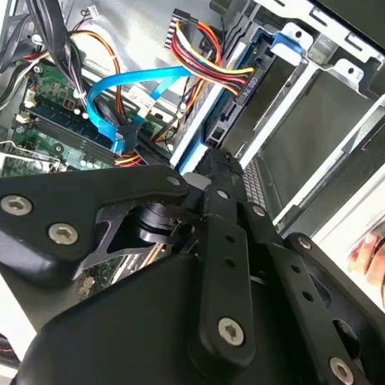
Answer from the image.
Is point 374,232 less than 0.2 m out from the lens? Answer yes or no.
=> No.
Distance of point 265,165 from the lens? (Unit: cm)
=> That's 33.9 cm.
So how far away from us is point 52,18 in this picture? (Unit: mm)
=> Roughly 200 mm from the viewpoint.
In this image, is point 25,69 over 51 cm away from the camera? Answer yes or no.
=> No.
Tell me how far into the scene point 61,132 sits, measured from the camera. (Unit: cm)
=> Estimated at 33.8 cm.
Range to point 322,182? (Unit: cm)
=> That's 20.1 cm.
